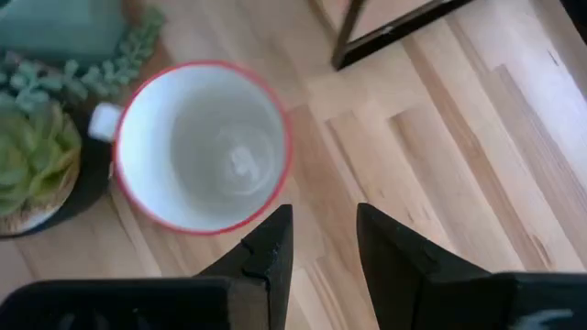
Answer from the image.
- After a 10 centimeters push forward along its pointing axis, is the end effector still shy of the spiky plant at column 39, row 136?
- No
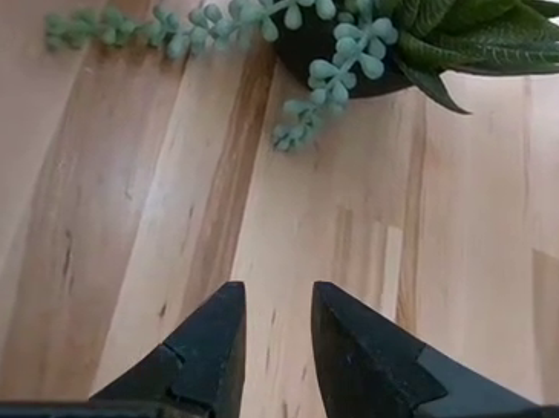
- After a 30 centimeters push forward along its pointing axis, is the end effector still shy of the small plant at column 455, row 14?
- No
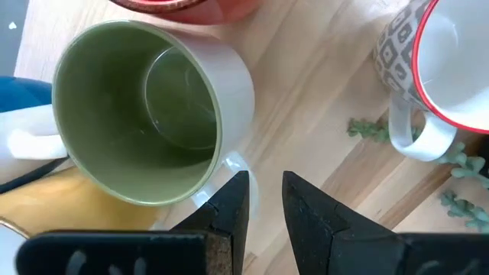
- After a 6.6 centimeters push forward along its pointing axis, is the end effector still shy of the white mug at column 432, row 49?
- Yes
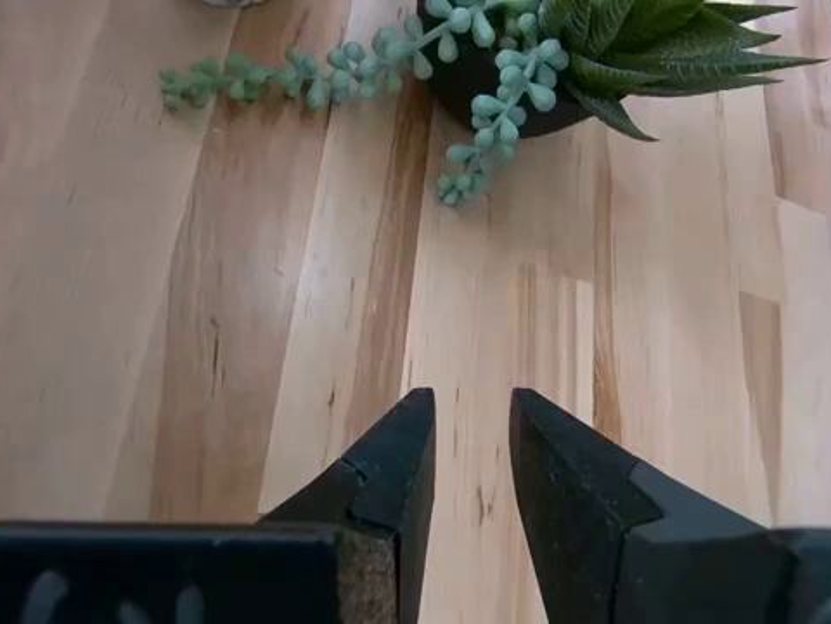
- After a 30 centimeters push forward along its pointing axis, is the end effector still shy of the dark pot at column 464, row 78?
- No
